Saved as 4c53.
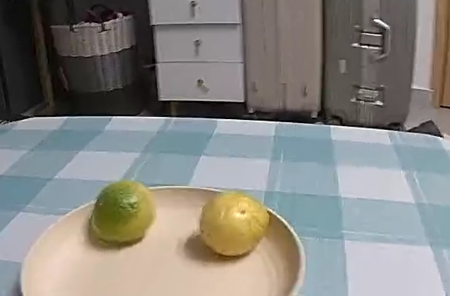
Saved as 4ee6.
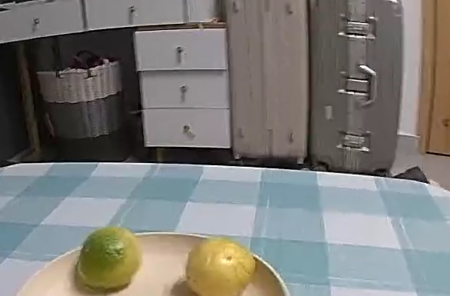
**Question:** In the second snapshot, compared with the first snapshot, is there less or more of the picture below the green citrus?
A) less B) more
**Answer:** A

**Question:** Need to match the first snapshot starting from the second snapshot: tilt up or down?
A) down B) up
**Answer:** A

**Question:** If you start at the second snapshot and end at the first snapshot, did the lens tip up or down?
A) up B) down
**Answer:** B

